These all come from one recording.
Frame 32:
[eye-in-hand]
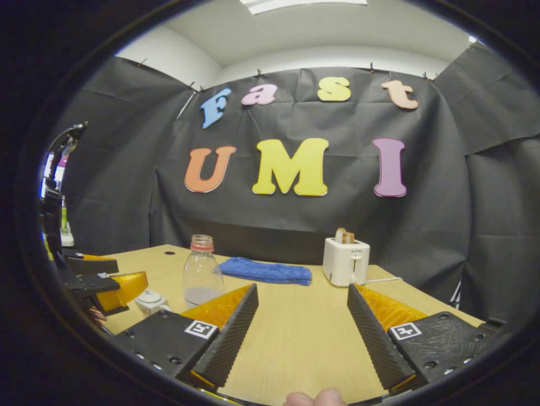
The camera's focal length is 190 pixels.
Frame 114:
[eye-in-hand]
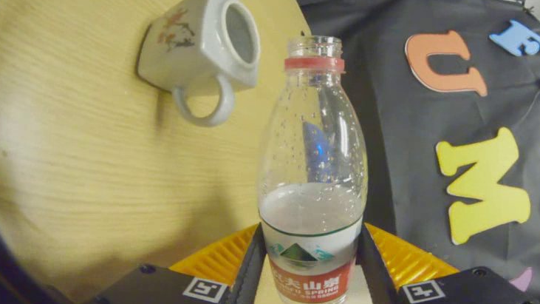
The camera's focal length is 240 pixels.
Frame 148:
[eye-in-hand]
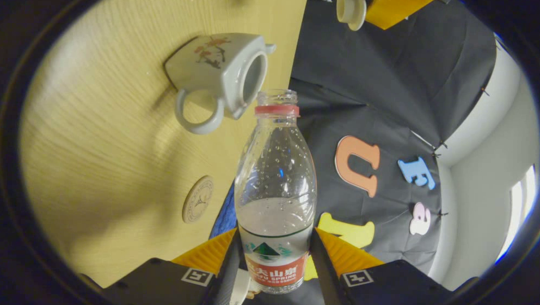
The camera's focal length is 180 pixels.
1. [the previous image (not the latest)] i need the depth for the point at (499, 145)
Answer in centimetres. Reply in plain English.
Looks like 50 cm.
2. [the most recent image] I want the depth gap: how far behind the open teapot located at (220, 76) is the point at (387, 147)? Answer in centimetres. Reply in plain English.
About 89 cm further away.
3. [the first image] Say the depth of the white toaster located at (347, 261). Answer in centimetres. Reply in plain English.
51 cm, roughly.
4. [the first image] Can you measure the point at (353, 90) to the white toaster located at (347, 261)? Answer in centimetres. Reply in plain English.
Somewhere around 111 cm.
